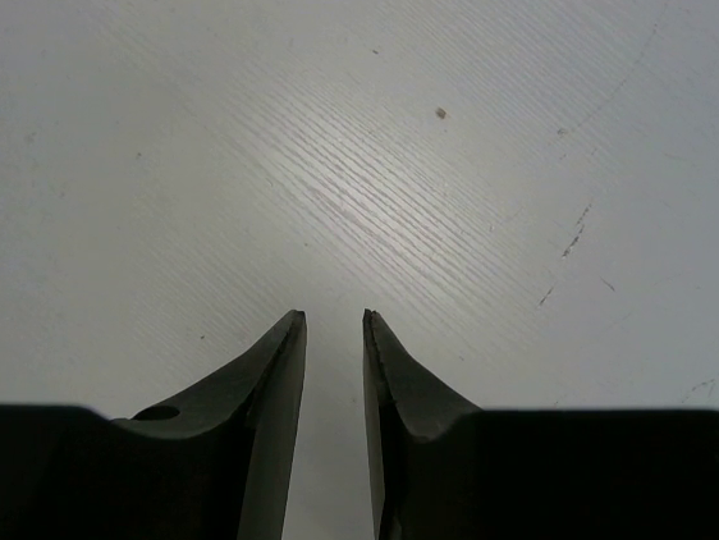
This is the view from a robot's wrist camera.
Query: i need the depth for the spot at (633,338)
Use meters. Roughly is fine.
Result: 0.30 m
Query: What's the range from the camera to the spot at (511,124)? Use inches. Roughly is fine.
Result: 12 in
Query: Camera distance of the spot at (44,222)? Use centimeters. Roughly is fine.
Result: 31 cm
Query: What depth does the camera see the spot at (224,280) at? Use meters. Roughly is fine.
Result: 0.30 m
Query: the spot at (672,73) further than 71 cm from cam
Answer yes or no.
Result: no
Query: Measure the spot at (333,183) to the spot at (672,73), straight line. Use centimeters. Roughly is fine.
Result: 22 cm
